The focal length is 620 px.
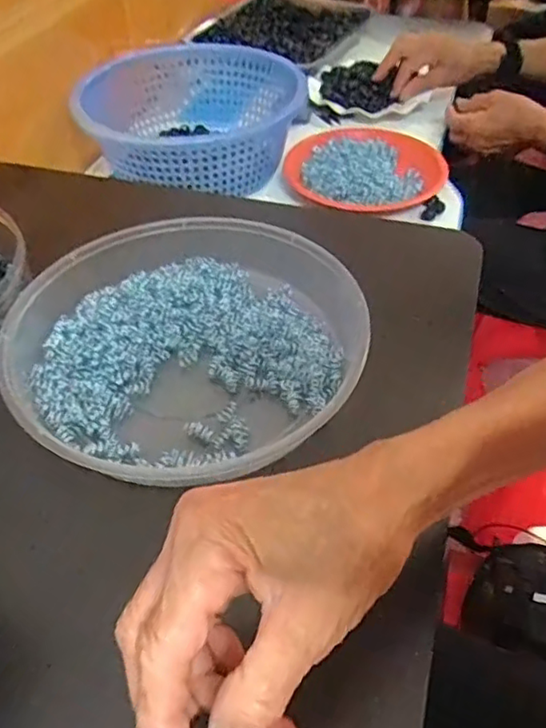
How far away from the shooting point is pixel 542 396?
26.8 centimetres

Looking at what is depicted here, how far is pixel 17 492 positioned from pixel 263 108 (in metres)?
0.658

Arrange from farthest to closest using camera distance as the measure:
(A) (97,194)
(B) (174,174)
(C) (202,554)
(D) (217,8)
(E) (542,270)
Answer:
(D) (217,8), (E) (542,270), (B) (174,174), (A) (97,194), (C) (202,554)

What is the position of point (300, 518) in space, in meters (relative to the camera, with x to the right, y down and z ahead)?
(0.009, 0.054, 0.215)

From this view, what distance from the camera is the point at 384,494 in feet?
0.730

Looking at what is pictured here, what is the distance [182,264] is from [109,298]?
2.60 inches

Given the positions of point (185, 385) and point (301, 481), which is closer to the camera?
point (301, 481)

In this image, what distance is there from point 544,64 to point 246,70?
462mm

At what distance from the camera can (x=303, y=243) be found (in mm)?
460

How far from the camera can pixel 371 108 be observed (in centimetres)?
91.2

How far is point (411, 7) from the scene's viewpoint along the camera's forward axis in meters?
1.358

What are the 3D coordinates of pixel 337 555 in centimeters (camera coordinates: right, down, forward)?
(2.2, 6.5, 21.0)

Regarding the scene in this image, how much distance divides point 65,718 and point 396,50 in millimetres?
998

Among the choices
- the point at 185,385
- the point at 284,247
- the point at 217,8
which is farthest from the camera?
the point at 217,8

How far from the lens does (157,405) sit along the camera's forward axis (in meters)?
0.398

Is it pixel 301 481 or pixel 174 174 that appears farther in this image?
pixel 174 174

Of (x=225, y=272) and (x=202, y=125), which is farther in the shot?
(x=202, y=125)

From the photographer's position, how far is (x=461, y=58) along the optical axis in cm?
93.7

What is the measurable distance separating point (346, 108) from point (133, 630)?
0.856 meters

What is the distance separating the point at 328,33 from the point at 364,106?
0.400 m

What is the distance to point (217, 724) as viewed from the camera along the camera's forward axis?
8.36 inches

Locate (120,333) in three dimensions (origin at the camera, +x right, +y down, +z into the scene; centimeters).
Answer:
(-10.6, -2.1, 42.7)

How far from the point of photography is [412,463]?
0.231m
